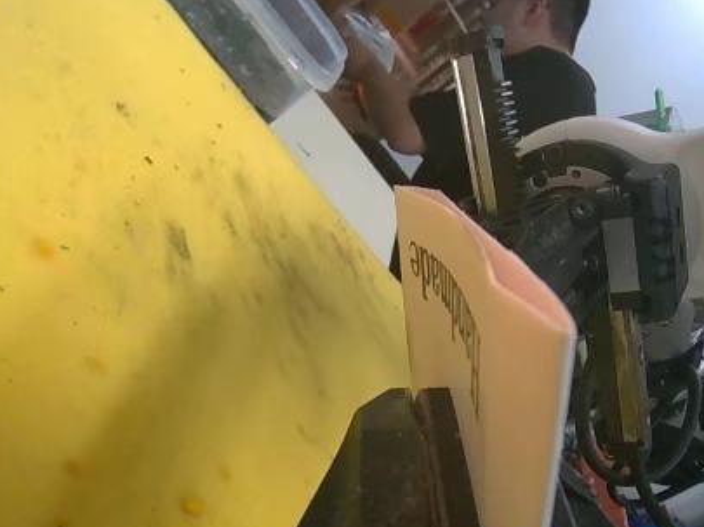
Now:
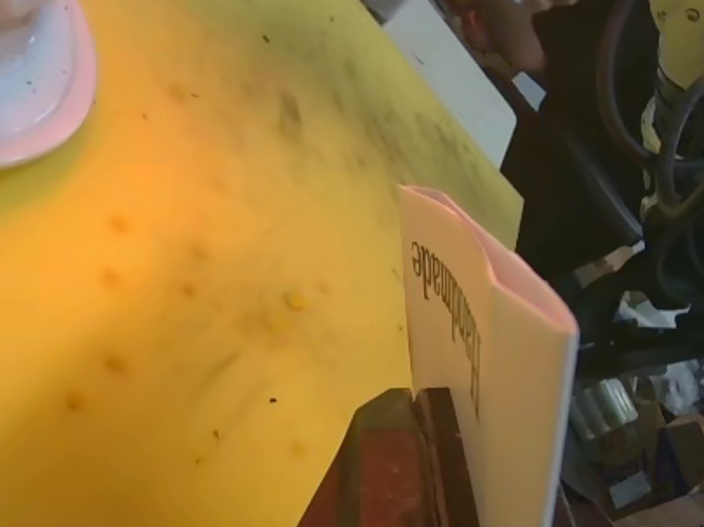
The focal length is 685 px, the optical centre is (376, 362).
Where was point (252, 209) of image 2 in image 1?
[138, 387]
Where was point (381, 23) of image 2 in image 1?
[269, 121]
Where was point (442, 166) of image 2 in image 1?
[340, 282]
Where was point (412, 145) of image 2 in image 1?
[309, 263]
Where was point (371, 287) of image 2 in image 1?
[277, 456]
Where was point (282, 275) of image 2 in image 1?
[177, 470]
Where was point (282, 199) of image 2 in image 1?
[173, 364]
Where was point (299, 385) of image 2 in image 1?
out of view
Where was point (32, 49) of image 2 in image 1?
out of view
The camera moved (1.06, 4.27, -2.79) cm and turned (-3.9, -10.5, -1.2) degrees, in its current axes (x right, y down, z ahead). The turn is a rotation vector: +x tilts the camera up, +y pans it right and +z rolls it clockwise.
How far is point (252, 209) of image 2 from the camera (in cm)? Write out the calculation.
In image 1: (138, 387)
Lens distortion: small
With the camera's turn undone = (138, 387) rotated by (3.9, 10.5, 1.2) degrees = (272, 337)
Disparity in y = 337 - 209 = 128 px
Pixels from centre = 337 - 362 = -25 px
Depth = (focal length · move down - pixels from centre · move ahead) / disparity = (685 · 4.27 - (-25) · (-2.79)) / 128 = (2924.95 - 69.75) / 128 = 2855.2 / 128 = 22.3 cm
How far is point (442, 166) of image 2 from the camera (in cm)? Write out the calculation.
In image 1: (340, 282)
Lens distortion: small
With the camera's turn undone = (340, 282) rotated by (3.9, 10.5, 1.2) degrees = (469, 234)
Disparity in y = 234 - 166 = 68 px
Pixels from centre = 234 - 362 = -128 px
Depth = (focal length · move down - pixels from centre · move ahead) / disparity = (685 · 4.27 - (-128) · (-2.79)) / 68 = (2924.95 - 357.12) / 68 = 2567.83 / 68 = 37.8 cm
